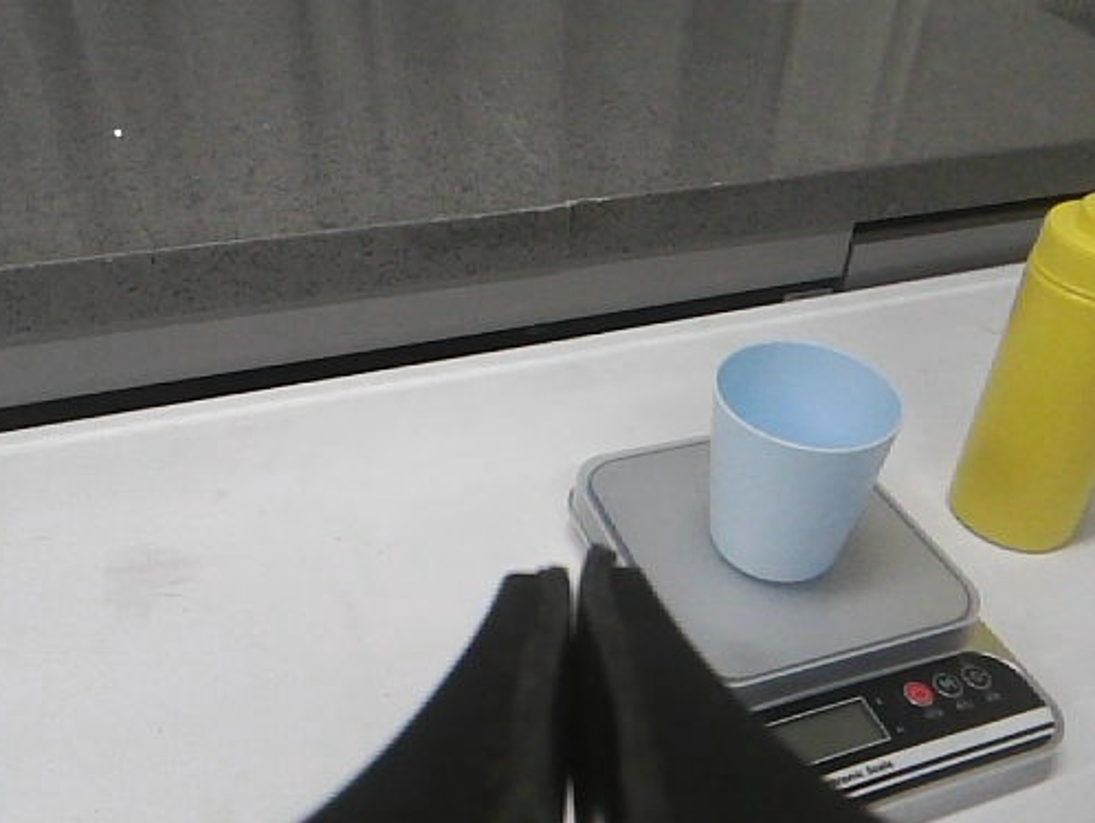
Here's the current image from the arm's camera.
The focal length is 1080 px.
d(the cup located at column 805, row 419, the scale located at column 869, row 665): 10 cm.
the cup breadth: 6 cm.
longest side of the cup: 10 cm.
